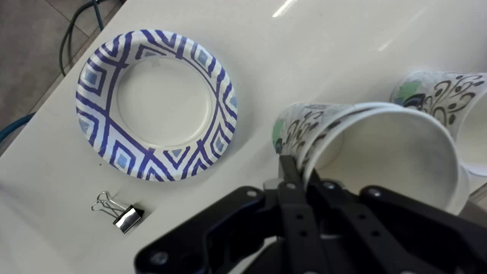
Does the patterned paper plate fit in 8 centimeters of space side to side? No.
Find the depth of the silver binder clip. 34 centimeters.
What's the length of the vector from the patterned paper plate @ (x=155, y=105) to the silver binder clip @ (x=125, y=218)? 15 centimeters.
